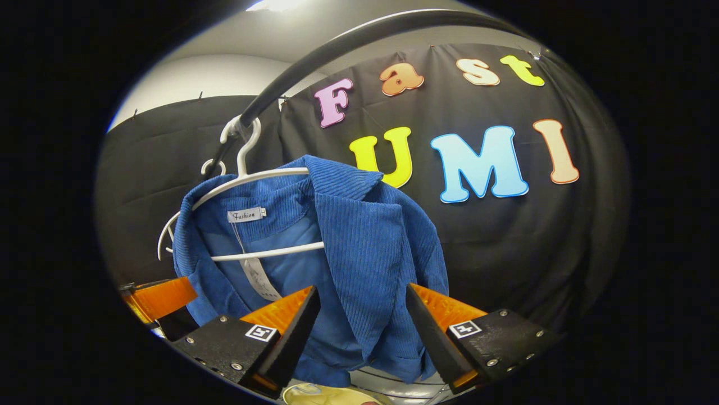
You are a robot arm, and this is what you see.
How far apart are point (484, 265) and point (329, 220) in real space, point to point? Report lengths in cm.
Approx. 77.0 cm.

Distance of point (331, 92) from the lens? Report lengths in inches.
Approx. 34.7 in.

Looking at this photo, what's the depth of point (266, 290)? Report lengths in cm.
Approx. 20.2 cm.

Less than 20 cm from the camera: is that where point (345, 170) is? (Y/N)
Y.

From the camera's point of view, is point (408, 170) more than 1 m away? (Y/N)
N.

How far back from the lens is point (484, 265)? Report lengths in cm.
Approx. 60.5 cm.

